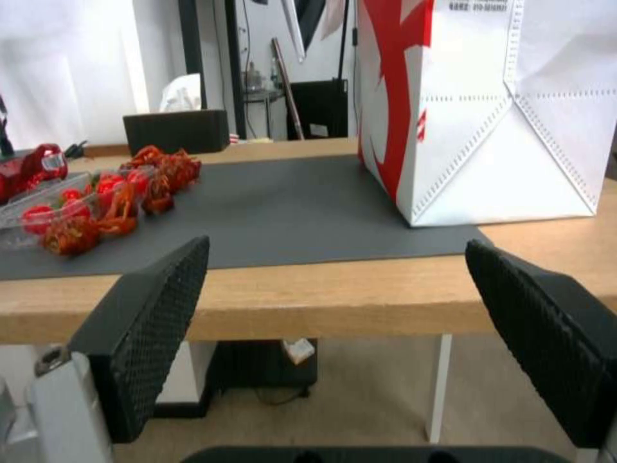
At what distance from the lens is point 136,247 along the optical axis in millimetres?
321

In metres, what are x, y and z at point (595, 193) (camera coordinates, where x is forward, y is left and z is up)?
(0.306, -0.285, 0.030)

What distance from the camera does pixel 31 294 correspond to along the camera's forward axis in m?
0.256

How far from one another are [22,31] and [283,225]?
94.7 cm

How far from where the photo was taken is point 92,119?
2.707ft

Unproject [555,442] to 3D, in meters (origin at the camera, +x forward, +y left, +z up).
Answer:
(1.036, -0.828, -0.530)

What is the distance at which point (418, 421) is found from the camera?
1146mm

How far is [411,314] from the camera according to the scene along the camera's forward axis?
8.35 inches

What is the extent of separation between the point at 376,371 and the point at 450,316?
4.023ft

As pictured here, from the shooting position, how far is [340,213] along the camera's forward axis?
14.47 inches

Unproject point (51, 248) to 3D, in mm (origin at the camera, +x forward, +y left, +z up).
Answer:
(297, 250, -11)

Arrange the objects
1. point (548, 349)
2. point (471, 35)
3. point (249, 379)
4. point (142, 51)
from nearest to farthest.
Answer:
1. point (548, 349)
2. point (471, 35)
3. point (142, 51)
4. point (249, 379)

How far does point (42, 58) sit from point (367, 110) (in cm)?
92.8

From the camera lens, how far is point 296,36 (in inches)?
50.63

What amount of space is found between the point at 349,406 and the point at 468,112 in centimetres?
109.7

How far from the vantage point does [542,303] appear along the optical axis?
8.0cm

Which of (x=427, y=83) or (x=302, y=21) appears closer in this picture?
(x=427, y=83)

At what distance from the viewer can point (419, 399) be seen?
1.229m

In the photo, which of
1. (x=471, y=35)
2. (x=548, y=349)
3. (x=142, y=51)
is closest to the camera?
(x=548, y=349)

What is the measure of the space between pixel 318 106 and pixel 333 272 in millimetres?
2715

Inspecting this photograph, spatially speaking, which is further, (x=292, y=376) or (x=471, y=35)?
(x=292, y=376)

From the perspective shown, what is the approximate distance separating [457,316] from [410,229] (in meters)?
0.111

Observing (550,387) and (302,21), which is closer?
(550,387)
